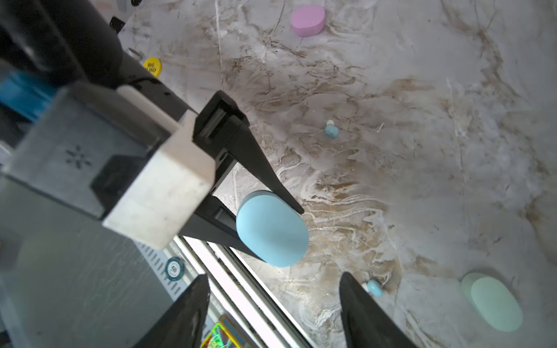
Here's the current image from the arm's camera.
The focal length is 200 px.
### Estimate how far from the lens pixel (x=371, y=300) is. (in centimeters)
7.5 cm.

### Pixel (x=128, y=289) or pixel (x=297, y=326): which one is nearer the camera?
Pixel (x=297, y=326).

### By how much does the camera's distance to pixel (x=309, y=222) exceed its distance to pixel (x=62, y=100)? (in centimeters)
27.1 cm.

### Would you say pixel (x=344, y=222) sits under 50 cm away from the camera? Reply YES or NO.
YES.

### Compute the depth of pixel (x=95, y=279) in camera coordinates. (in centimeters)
40.7 cm.

